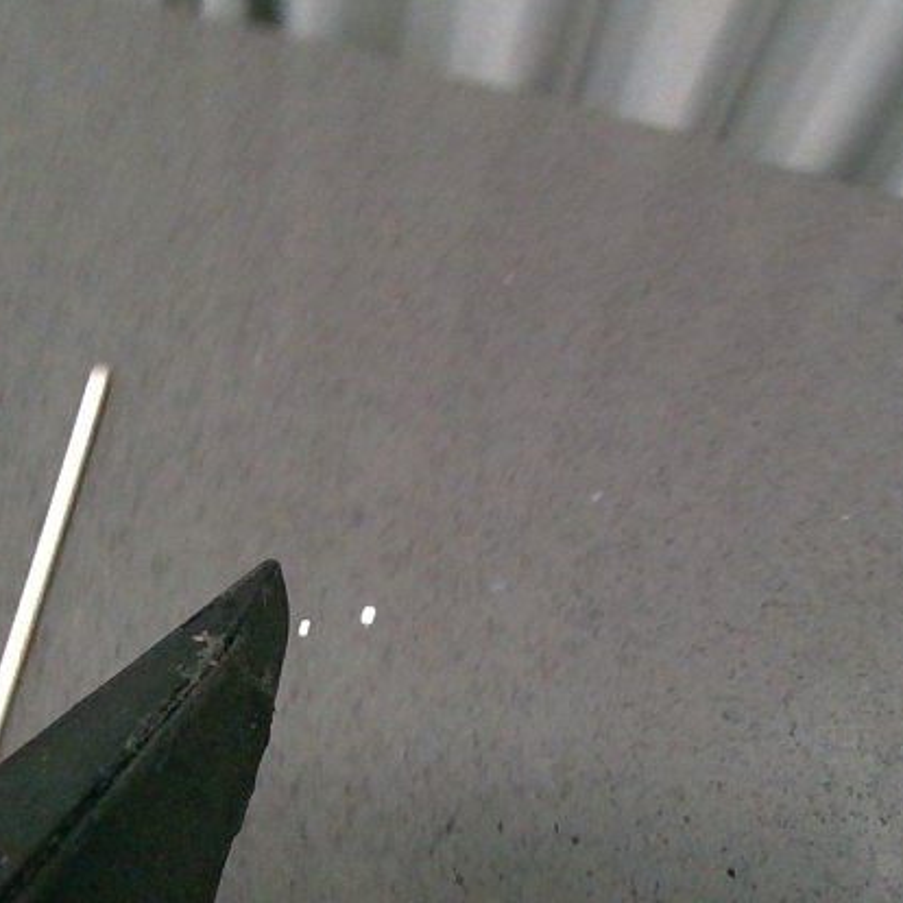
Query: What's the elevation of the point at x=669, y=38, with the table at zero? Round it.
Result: 8 centimetres
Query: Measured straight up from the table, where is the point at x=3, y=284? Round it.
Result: 0 centimetres
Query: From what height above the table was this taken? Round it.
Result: 32 centimetres
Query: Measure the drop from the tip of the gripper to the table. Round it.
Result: 24 centimetres
